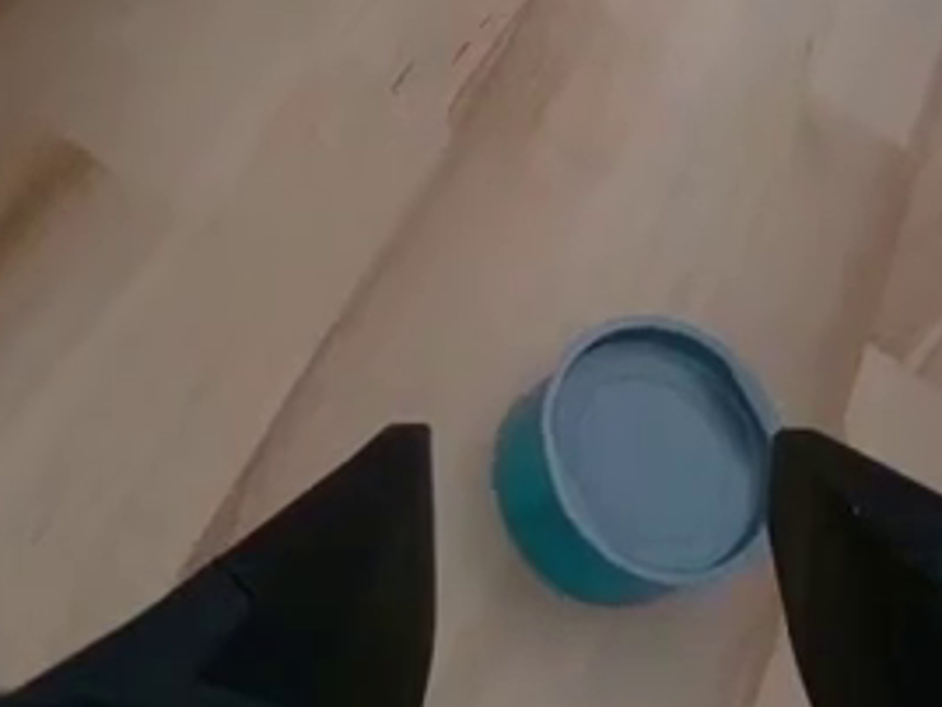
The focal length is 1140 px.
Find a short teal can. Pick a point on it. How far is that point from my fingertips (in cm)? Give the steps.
Where the fingertips would meet: pixel (620, 489), depth ~ 11.0 cm
Short teal can: pixel (635, 439), depth ~ 27.6 cm
Forward = object depth - fingertip depth = 27.6 - 11.0 = 16.6 cm
Right of the fingertips ~ 1.9 cm
Down from the fingertips ~ 1.7 cm
Straight-line distance = sqrt(forward**2 + right**2 + down**2) = sqrt(16.6**2 + 1.9**2 + 1.7**2) = 16.8 cm
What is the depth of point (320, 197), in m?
0.301
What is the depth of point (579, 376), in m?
0.277
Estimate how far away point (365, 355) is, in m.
0.288
